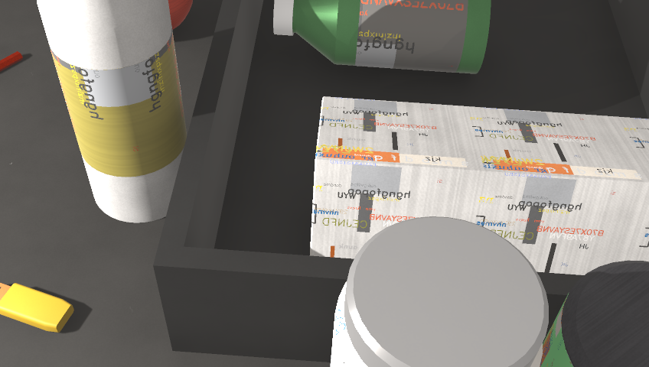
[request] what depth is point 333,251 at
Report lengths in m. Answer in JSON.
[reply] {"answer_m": 0.374}
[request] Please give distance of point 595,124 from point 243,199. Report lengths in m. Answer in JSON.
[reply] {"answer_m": 0.204}
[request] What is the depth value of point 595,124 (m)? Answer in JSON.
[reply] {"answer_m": 0.397}
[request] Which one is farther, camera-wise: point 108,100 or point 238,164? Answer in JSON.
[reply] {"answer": "point 238,164"}
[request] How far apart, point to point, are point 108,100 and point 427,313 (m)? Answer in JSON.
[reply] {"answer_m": 0.213}
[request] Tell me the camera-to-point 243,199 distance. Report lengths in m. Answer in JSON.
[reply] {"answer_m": 0.447}
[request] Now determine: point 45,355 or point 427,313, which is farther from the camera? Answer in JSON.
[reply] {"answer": "point 45,355"}
